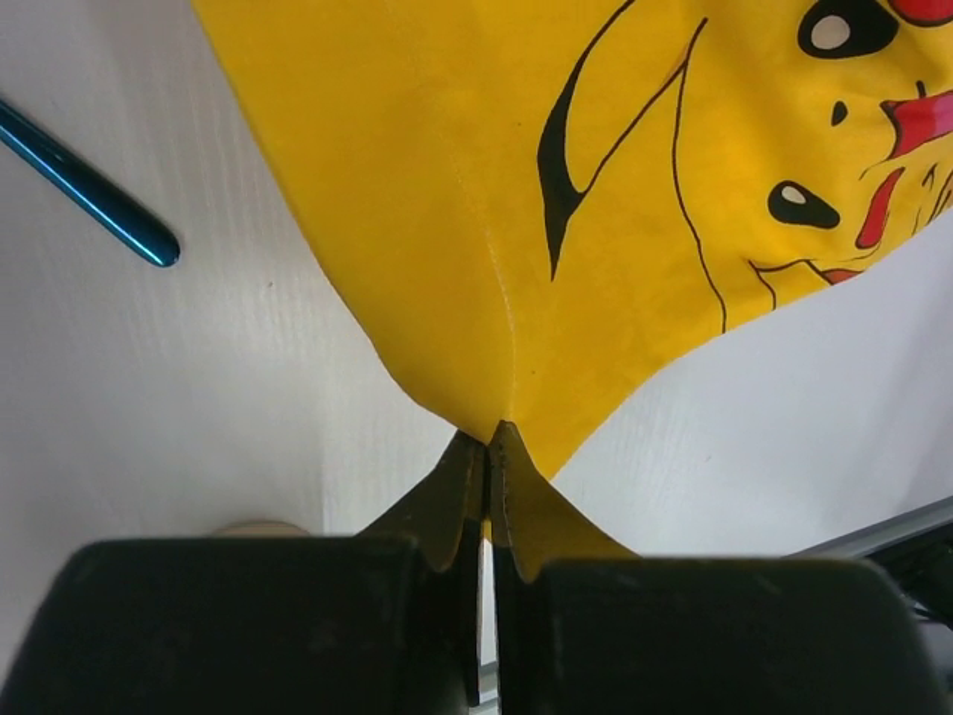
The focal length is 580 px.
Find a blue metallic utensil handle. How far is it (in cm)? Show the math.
Position in the image: (82, 182)
Edge pixels: (72, 200), (96, 170)
Apparent size = √((96 - 72)² + (200 - 170)²) = 38 px
Physical size ≈ 1.0 cm
Depth = focal length · physical size / apparent size = 580 · 1.0 / 38 = 15.3 cm
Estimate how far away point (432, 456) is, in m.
0.248
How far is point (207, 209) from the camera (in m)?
0.167
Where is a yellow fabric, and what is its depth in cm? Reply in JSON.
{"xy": [596, 194], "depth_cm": 20.6}
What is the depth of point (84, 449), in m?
0.190
